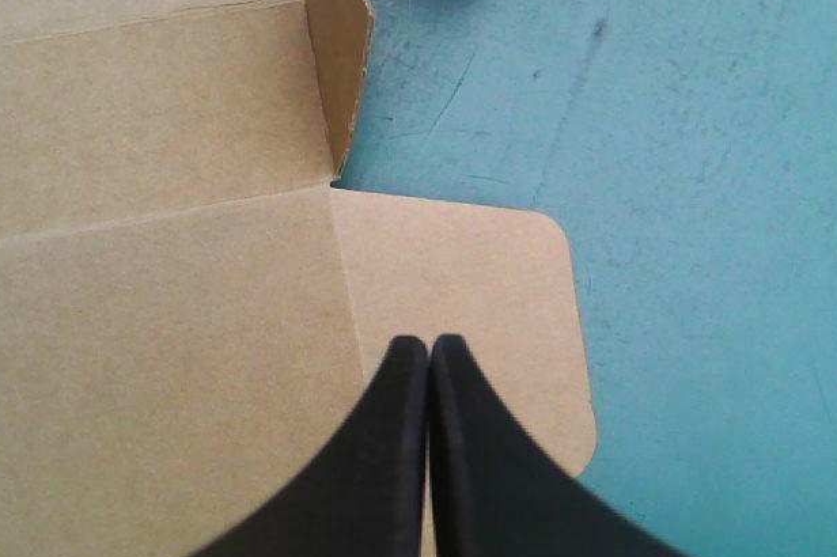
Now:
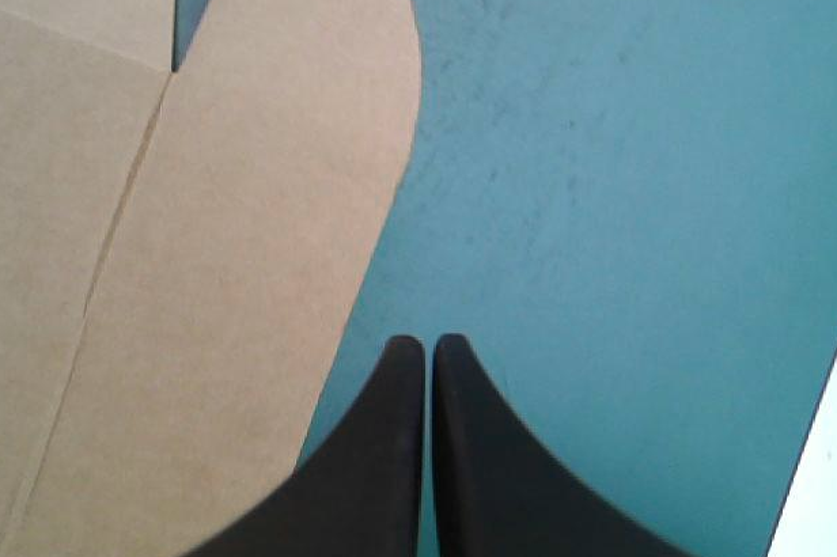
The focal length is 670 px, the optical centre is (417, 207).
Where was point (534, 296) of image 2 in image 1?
[835, 281]
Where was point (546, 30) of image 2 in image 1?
[826, 30]
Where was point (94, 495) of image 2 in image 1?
hidden
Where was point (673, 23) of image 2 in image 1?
out of view
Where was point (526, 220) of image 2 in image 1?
[821, 208]
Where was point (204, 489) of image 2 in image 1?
hidden
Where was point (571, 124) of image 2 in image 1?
out of view
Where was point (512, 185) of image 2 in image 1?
[806, 175]
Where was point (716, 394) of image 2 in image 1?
out of view
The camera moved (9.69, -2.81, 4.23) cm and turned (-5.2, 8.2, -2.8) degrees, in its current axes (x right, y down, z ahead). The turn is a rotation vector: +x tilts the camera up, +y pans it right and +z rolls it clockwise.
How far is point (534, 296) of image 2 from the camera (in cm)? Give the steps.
In image 1: (835, 281)
Lens distortion: small
Without the rotation = (835, 281) rotated by (5.2, -8.2, 2.8) degrees = (707, 233)
Shift in x = 707 − 534 = 173 px
Pixels from centre = 707 − 417 = 290 px
Depth = (focal length × move right − pixels from centre × move ahead) / shift = (670 × 9.69 − 290 × 4.23) / 173 = (6492.3 − 1226.7) / 173 = 5265.6 / 173 = 30.4 cm
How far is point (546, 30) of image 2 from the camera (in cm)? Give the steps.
In image 1: (826, 30)
Lens distortion: small
Without the rotation = (826, 30) rotated by (5.2, -8.2, 2.8) degrees = (722, -4)
Shift in x = 722 − 546 = 176 px
Pixels from centre = 722 − 417 = 305 px
Depth = (focal length × move right − pixels from centre × move ahead) / shift = (670 × 9.69 − 305 × 4.23) / 176 = (6492.3 − 1290.15) / 176 = 5202.15 / 176 = 29.6 cm
